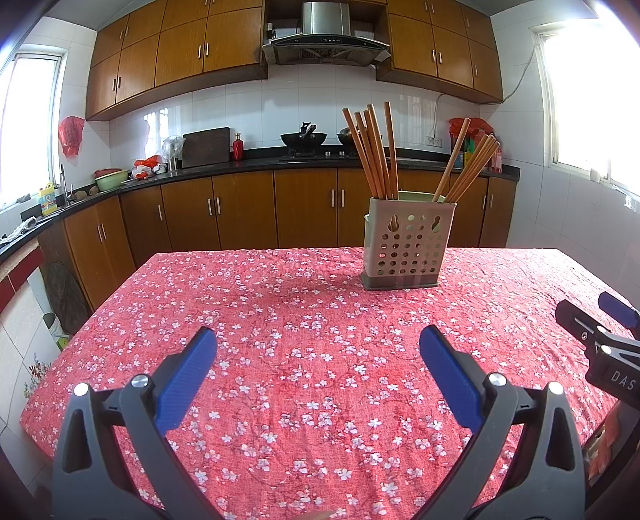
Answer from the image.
more distant: the perforated holder near <406, 250> or the chopsticks near <372, 152>: perforated holder
the worktop near <280, 320> or the spot at pixel <397, 453> in front: spot at pixel <397, 453>
the spot at pixel <451, 84> depth estimate (meters): 1.35
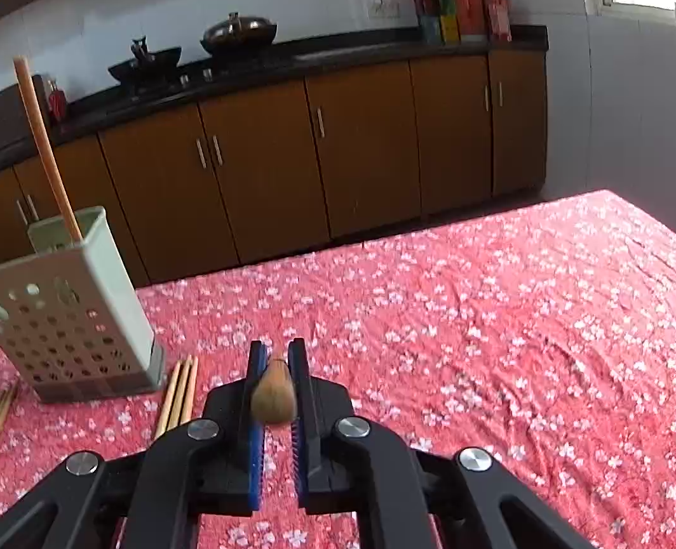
more distant: the red floral tablecloth near <501, 337> or the wooden chopstick near <272, 398>: red floral tablecloth
the perforated holder near <63, 331> or the spot at pixel <490, 26> in front: perforated holder near <63, 331>
the spot at pixel <49, 433> depth estimate (meters): 0.24
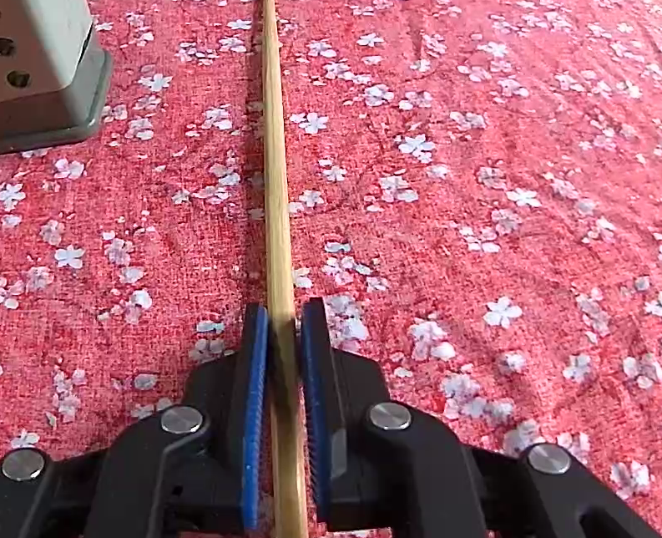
more distant: the cloth-covered table near <659, 192> or the spot at pixel <140, 370>: cloth-covered table near <659, 192>
the spot at pixel <383, 363> or the spot at pixel <66, 216> in front: spot at pixel <383, 363>
the spot at pixel <300, 74> depth estimate (meters): 0.19
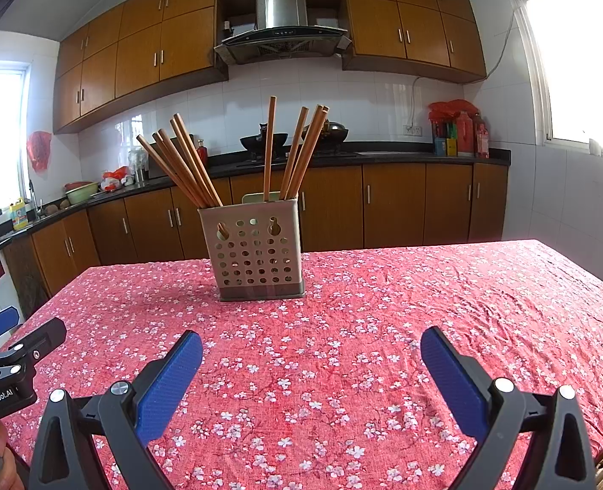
more distant: the holder near <255, 256> or the spot at pixel <186, 379>: holder near <255, 256>
the spot at pixel <523, 273> or the spot at pixel <438, 367> in front: spot at pixel <438, 367>
the spot at pixel <252, 180> depth estimate (meters): 1.42
